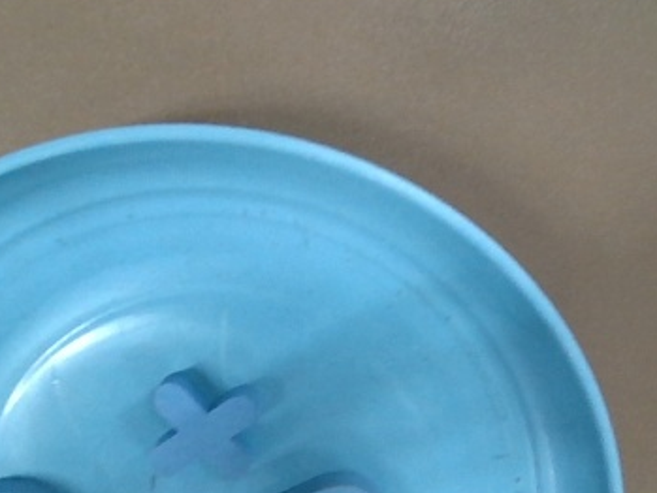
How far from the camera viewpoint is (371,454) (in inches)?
7.14

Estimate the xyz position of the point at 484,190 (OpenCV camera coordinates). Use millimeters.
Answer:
(38, -14, 179)

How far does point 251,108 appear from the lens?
0.175 meters

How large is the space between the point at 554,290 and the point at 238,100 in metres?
0.091

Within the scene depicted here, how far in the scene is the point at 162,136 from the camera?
0.148 meters

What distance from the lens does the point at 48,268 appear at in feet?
0.562

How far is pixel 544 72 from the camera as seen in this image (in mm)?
175

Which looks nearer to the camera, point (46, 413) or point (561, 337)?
point (561, 337)

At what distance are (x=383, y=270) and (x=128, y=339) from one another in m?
0.063

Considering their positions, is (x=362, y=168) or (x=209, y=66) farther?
(x=209, y=66)

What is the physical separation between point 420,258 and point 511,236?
2.8 centimetres

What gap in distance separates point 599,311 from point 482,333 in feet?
0.119

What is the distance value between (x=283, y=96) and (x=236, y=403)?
0.074m

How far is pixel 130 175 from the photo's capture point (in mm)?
163

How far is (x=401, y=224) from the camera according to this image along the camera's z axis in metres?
0.164

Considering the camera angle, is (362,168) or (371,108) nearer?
(362,168)

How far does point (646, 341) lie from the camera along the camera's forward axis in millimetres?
185

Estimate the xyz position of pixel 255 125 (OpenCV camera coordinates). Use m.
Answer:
(-0.017, -0.028, 0.176)

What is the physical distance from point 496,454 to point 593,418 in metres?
0.030

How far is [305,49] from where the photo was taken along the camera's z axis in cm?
17.4

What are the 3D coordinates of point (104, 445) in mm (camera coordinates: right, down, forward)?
(-56, 49, 181)
